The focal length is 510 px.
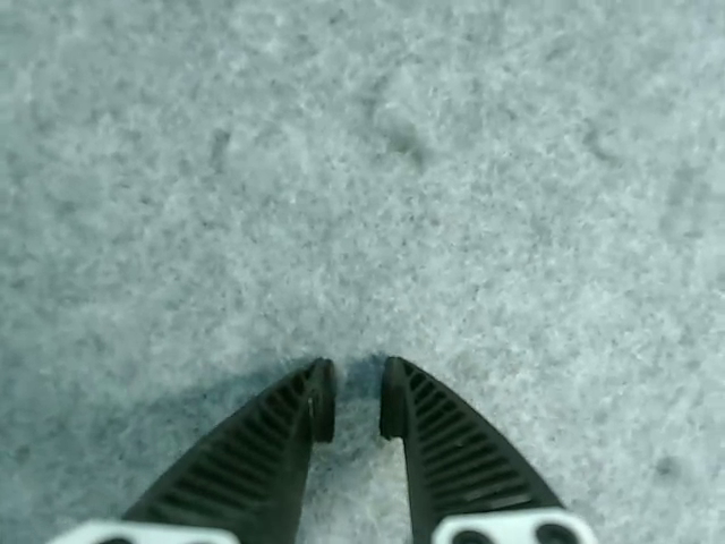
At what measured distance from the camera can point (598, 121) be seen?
132 millimetres

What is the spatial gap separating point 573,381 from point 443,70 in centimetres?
8.4

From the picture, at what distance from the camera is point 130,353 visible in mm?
112

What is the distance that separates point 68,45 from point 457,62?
0.09 metres

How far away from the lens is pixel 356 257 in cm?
12.1

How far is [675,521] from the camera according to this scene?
0.444 feet

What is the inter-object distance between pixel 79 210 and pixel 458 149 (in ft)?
0.28

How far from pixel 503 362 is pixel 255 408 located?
0.06m

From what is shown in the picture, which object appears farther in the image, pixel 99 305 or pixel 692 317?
pixel 692 317

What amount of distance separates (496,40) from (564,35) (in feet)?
0.06

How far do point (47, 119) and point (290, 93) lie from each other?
0.05 metres

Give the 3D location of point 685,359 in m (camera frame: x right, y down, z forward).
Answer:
(0.083, 0.023, 0.136)

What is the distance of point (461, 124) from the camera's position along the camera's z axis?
0.412ft

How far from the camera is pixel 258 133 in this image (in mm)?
117

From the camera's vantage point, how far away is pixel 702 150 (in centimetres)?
13.7

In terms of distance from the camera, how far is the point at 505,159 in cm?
12.8

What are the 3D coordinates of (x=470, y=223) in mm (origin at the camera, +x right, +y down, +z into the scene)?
(24, -12, 126)

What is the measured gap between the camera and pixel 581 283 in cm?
13.1

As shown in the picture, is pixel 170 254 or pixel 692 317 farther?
pixel 692 317

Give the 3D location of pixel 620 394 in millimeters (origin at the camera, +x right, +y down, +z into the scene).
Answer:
(64, 32, 133)
